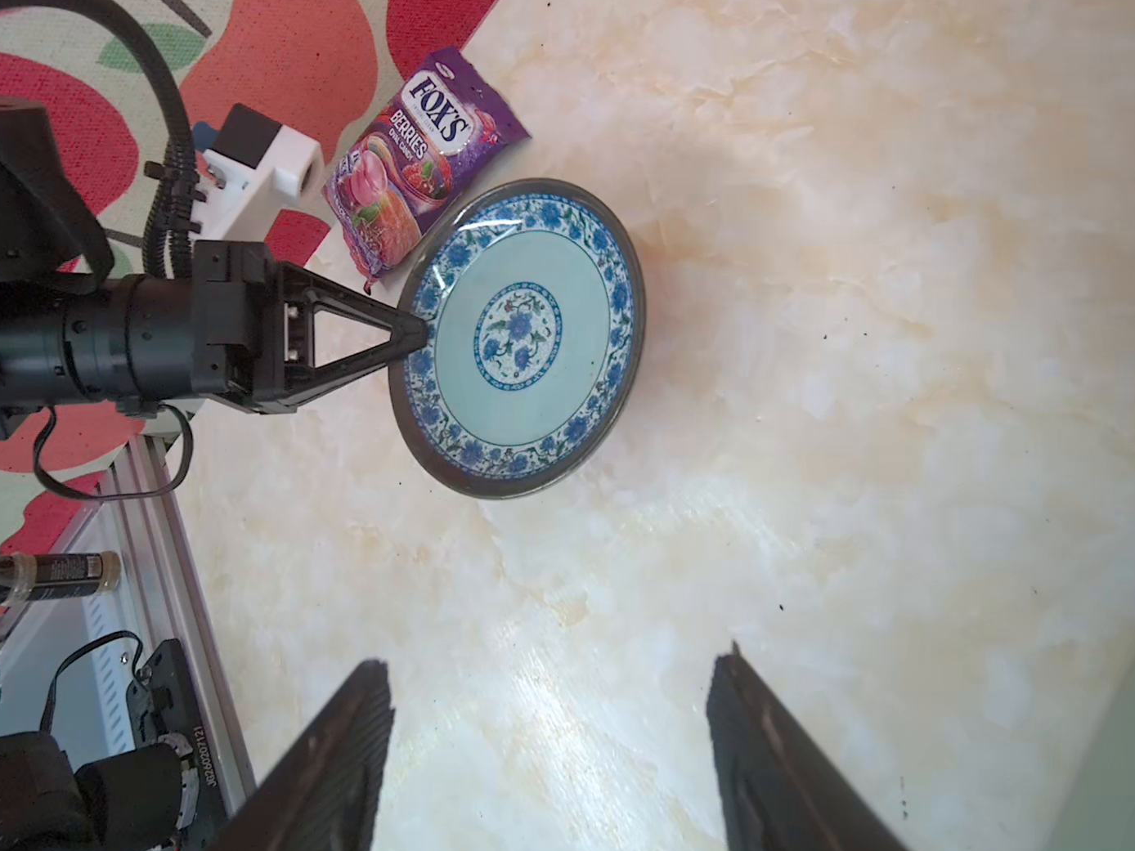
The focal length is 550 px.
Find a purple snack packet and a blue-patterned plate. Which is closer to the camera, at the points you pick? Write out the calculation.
Purple snack packet: at (416, 159), depth ~ 41.2 cm
Blue-patterned plate: at (525, 282), depth ~ 30.1 cm
Compare the depths: 30.1 < 41.2
Closer: blue-patterned plate
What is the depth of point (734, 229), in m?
0.310
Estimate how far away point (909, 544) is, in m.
0.240
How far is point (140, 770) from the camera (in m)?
0.387
